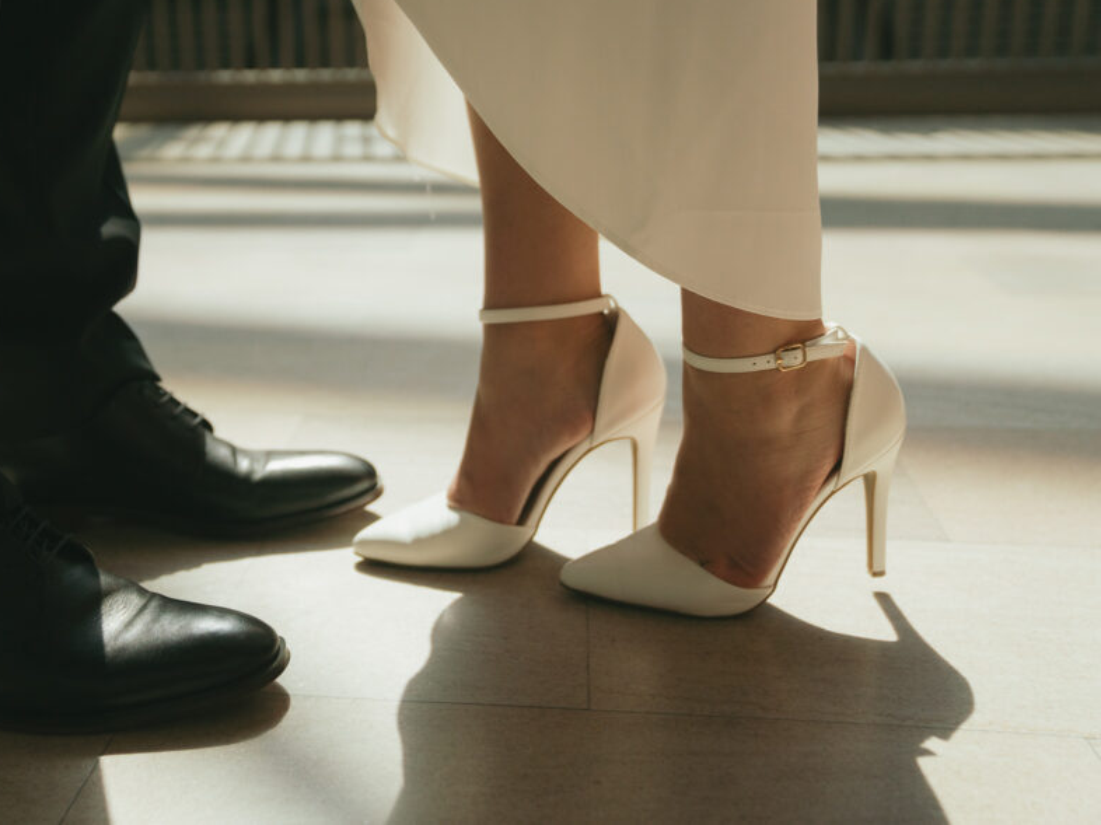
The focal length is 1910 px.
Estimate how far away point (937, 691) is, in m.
1.026
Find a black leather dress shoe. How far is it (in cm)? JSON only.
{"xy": [13, 633], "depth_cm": 100.1}
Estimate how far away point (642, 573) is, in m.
1.101
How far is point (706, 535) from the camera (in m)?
1.096
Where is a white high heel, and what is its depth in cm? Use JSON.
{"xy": [859, 460], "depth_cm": 109.7}
